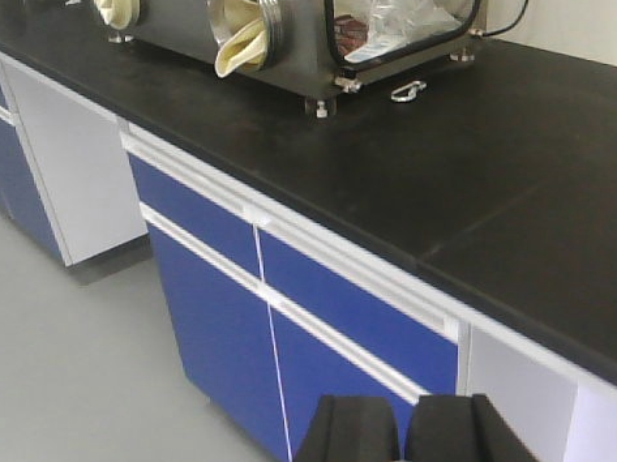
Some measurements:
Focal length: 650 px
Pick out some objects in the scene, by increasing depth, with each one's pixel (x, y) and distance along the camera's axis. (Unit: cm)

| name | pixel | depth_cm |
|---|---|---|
| blue cabinet | [397, 338] | 82.6 |
| blue cabinet | [311, 369] | 103.5 |
| blue cabinet | [225, 339] | 123.8 |

